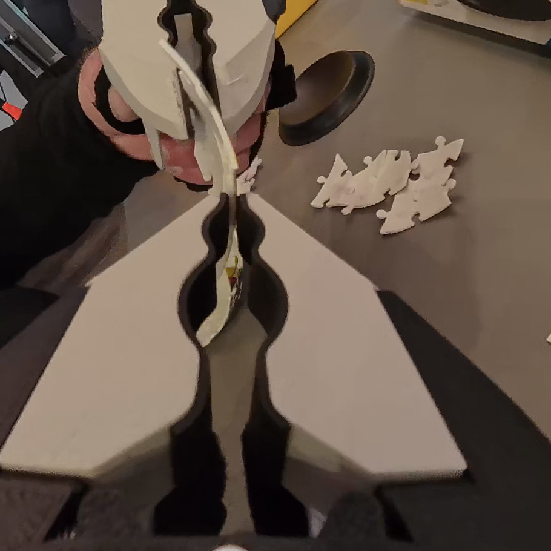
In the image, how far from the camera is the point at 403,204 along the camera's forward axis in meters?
0.28

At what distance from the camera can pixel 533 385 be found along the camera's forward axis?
196 mm

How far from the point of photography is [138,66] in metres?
0.16

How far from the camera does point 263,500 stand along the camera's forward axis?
0.806 ft

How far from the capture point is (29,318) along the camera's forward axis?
35.3cm

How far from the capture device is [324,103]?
0.36m

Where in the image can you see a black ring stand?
[331,97]

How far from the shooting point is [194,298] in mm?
99

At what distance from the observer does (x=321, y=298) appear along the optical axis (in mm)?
94
